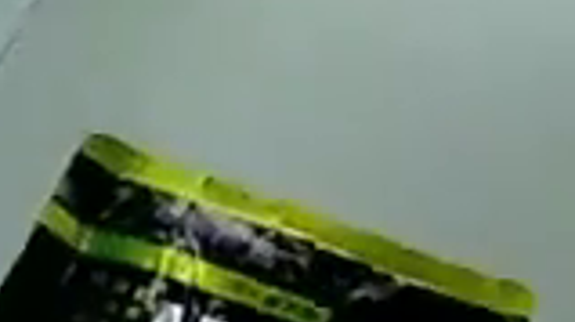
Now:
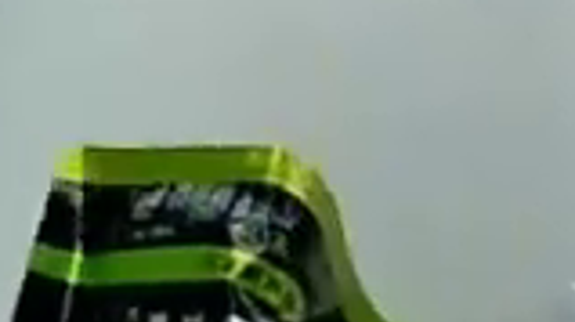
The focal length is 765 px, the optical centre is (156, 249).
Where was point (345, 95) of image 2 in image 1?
[425, 146]
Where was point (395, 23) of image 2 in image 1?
[490, 89]
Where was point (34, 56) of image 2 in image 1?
[144, 59]
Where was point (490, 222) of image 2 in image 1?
[540, 288]
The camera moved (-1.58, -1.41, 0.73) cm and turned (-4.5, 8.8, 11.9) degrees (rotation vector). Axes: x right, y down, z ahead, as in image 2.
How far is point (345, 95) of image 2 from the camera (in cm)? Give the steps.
In image 1: (425, 146)
Lens distortion: too large to triangulate
Estimated depth ≈ 18.8 cm
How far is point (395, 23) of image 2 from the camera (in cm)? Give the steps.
In image 1: (490, 89)
Lens distortion: too large to triangulate
Estimated depth ≈ 19.9 cm
